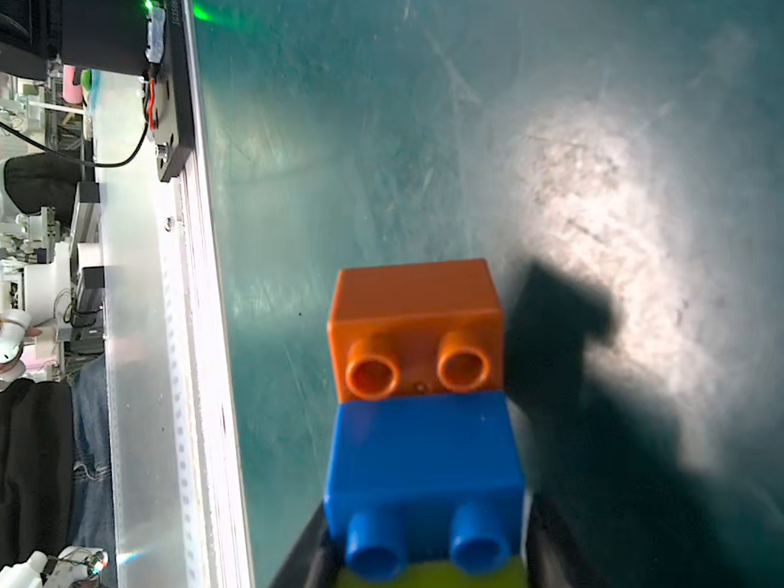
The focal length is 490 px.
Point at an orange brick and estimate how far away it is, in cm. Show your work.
Pixel: (417, 317)
Opposite edges: (328, 337), (501, 323)
Apparent size = sqrt((501 - 328)**2 + (337 - 323)**2) = 174 px
Actual size ~ 3.1 cm
Distance = focal length * actual size / apparent size = 490 * 3.1 / 174 = 8.7 cm
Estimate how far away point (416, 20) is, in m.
0.134
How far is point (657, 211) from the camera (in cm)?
8.5
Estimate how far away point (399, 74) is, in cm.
14.1
